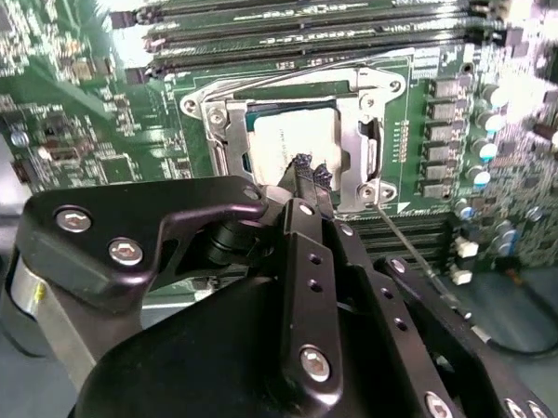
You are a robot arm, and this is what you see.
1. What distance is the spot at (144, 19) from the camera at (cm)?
14.3
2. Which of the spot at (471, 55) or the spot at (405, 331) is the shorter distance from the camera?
spot at (405, 331)
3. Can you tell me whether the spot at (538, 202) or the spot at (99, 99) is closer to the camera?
spot at (99, 99)
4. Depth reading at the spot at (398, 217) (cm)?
20.5
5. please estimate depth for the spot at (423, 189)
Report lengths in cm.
18.8
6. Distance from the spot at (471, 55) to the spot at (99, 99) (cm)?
16.9
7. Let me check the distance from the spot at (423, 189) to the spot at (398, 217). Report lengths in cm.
2.3
